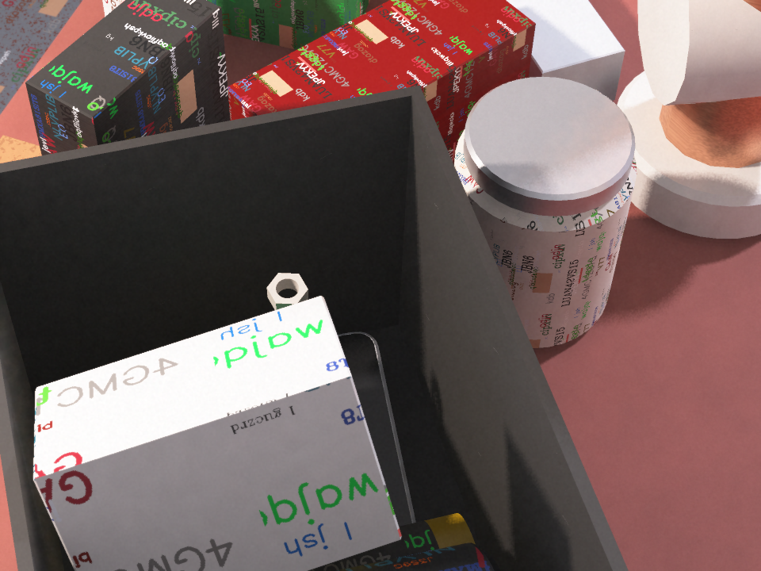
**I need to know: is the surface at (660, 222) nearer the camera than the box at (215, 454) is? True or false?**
False

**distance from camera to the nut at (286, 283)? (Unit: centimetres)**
Approx. 67.1 centimetres

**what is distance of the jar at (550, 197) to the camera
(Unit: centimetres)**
Approx. 68.3 centimetres

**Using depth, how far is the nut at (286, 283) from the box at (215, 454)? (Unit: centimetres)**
Approx. 17.0 centimetres

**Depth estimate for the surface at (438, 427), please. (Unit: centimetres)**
Approx. 73.5 centimetres

